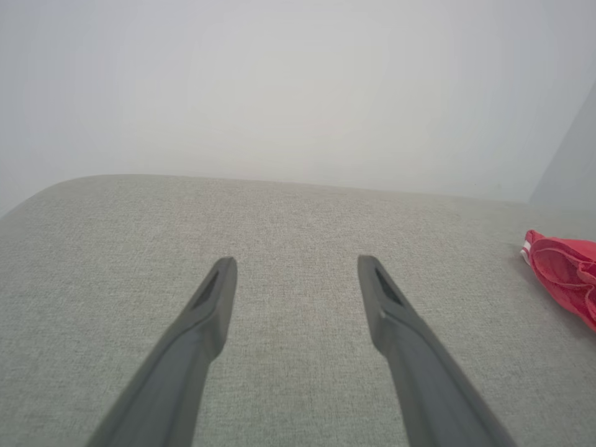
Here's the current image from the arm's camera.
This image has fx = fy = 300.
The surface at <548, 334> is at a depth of 0.242 m.
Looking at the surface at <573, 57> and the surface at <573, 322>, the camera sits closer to the surface at <573, 322>.
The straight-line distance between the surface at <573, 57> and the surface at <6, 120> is 1.128 m.
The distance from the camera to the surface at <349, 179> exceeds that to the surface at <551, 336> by 0.448 m.
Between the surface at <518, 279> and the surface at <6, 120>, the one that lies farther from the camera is the surface at <6, 120>.
